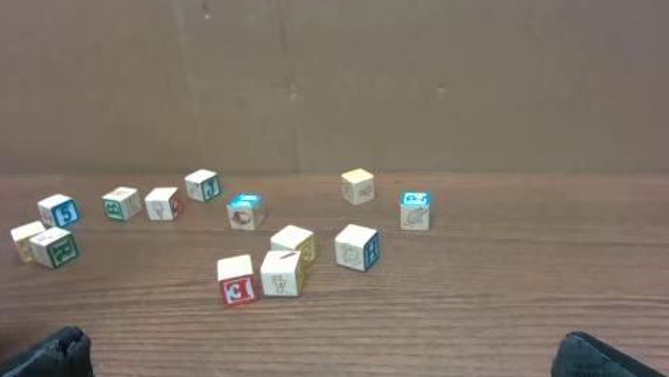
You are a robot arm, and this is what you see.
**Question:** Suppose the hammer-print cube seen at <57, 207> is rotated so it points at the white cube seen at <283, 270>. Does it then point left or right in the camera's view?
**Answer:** right

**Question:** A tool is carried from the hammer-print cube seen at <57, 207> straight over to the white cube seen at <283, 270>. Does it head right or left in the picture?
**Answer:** right

